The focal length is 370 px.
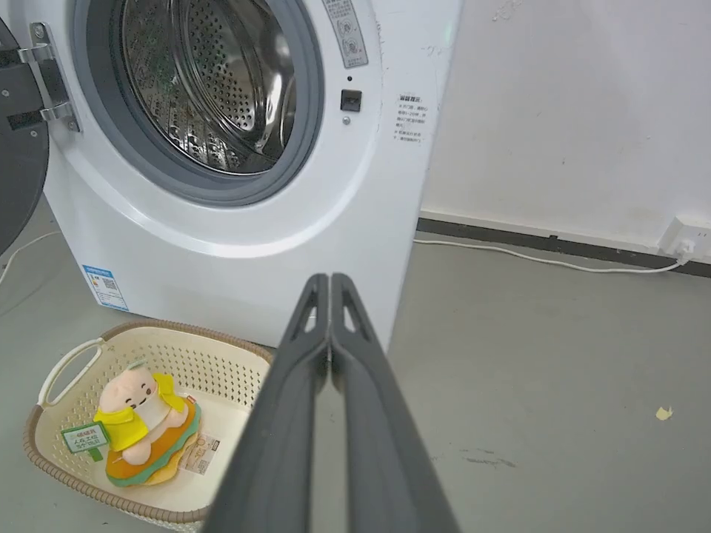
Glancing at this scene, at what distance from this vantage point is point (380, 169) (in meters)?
0.422

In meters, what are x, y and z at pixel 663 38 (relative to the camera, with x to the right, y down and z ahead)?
(0.591, -0.439, 0.717)

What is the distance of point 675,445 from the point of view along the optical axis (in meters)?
0.629

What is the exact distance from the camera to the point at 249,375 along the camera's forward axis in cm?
56.1

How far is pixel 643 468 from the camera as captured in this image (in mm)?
596

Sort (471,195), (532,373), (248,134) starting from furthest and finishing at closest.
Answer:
(471,195) > (248,134) > (532,373)

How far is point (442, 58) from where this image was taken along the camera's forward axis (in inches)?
13.57

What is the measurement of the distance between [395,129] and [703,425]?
755mm

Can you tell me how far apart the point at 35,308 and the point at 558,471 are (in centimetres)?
106.1

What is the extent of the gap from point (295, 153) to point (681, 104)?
33.06 inches

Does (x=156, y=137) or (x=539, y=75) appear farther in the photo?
(x=539, y=75)

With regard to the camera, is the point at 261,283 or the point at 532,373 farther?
the point at 532,373

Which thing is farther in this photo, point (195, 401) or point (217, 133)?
point (217, 133)

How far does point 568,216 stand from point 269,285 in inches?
31.60

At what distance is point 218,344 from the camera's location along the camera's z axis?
1.799 ft

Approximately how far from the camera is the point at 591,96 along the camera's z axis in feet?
2.630

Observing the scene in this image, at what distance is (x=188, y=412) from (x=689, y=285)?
1.195m

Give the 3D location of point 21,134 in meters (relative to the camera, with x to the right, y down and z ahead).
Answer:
(-0.432, -0.172, 0.422)

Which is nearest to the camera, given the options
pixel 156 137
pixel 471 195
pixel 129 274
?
pixel 156 137

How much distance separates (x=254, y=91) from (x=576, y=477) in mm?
916

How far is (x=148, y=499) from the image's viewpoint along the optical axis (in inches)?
18.60

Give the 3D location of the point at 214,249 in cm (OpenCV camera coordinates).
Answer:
(-22.2, -2.7, 55.7)

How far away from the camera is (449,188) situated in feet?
3.244
